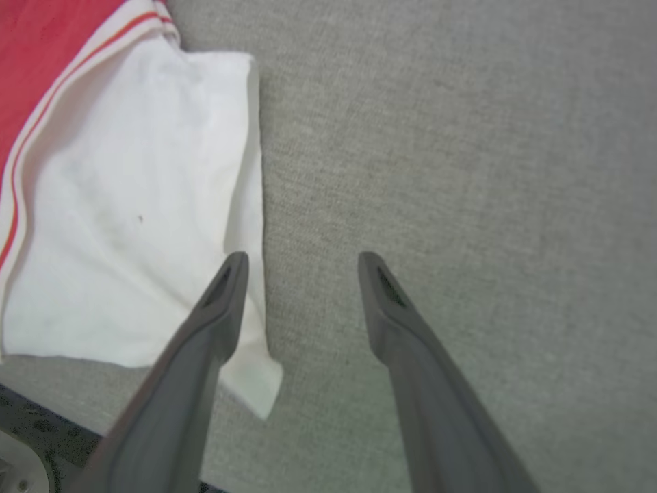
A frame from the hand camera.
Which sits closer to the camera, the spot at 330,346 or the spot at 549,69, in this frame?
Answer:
the spot at 330,346
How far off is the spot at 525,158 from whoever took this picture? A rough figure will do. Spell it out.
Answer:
fourteen centimetres
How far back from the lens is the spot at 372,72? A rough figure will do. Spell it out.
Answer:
fourteen centimetres
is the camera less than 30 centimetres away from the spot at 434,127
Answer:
yep
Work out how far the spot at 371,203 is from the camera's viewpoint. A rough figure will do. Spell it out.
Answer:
thirteen centimetres
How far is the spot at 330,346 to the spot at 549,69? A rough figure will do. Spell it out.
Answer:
fifteen centimetres
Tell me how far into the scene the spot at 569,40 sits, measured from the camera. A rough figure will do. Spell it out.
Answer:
fifteen centimetres
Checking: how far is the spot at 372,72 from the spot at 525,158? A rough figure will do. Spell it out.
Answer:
seven centimetres
